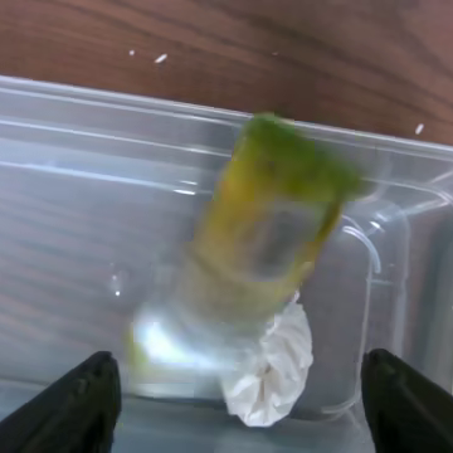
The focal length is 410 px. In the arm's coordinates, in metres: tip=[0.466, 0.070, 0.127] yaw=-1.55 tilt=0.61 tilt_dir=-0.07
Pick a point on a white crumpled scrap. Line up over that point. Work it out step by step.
White crumpled scrap: pixel (268, 370)
Going straight down, the gripper lands at: (221, 325)
Gap right in the image ≈ 0.022 m
Gap up in the image ≈ -0.018 m
Image right, in the arm's axes = (cos(yaw), sin(yaw)) = (cos(-1.55), sin(-1.55)) = (0.021, -1.000)
Image up, in the arm's axes = (-sin(yaw), cos(yaw)) = (1.000, 0.021)
Move = gap right · image right + gap up · image up = 0.022 · (0.021, -1.000) + (-0.018) · (1.000, 0.021) = (-0.018, -0.022) m
Target = tip + move = (0.466, 0.070) + (-0.018, -0.022) = (0.448, 0.048) m
Distance to move = √((-0.018)² + (-0.022)²) = 0.028 m
Lined up before the move (within 0.02 m)? 0.028 ≥ 0.02, so no
